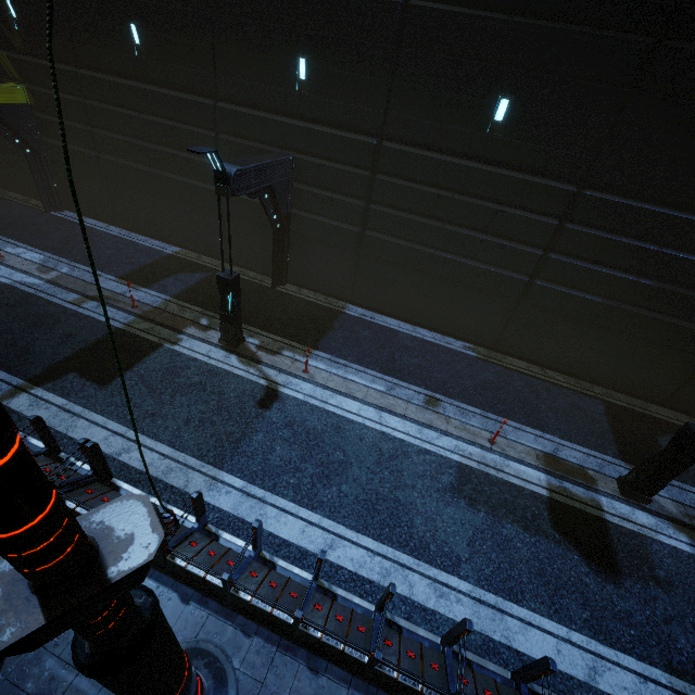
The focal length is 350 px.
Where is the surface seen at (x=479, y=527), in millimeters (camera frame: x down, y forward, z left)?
(4002, 7738, -2938)

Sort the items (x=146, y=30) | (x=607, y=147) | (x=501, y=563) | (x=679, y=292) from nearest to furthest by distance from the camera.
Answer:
(x=501, y=563)
(x=607, y=147)
(x=679, y=292)
(x=146, y=30)

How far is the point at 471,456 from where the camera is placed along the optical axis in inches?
364

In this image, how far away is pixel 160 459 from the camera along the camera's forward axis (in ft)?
25.5

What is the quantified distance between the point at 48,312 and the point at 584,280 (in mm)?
16977

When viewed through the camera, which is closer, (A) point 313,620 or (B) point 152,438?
(A) point 313,620

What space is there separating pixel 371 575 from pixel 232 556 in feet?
8.61

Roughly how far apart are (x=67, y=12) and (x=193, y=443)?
618 inches

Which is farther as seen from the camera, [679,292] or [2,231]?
[2,231]

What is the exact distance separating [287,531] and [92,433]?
5.05 meters

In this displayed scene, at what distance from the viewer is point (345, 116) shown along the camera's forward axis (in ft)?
35.8

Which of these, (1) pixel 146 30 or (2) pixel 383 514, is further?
(1) pixel 146 30

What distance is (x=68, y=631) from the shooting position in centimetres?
536

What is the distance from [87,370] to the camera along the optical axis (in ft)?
30.9

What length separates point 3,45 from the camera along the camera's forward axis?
13.6 m

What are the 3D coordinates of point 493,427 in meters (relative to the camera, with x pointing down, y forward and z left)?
(2.35, 10.22, -4.30)

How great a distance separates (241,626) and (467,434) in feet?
22.5

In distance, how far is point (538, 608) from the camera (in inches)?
262

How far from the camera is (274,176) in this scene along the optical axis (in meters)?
11.1

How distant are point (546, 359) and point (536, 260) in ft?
13.2

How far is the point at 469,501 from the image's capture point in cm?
820

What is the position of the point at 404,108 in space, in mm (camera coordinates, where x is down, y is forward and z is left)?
(-7079, 10273, -1685)

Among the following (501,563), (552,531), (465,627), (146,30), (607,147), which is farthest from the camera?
(146,30)
